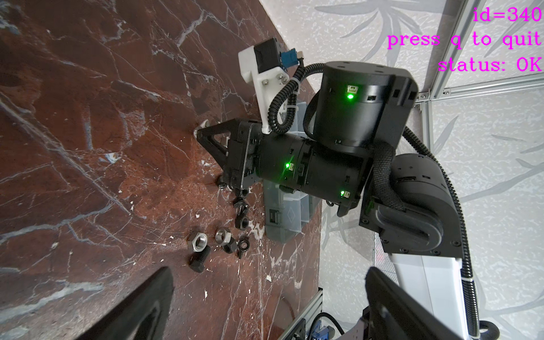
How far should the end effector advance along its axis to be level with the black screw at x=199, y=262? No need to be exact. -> 0.12 m
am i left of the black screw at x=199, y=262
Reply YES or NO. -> NO
